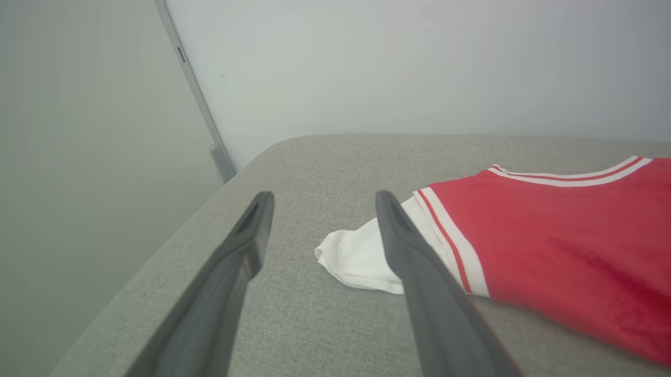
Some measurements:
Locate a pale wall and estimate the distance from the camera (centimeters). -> (419, 63), 51.3 centimetres
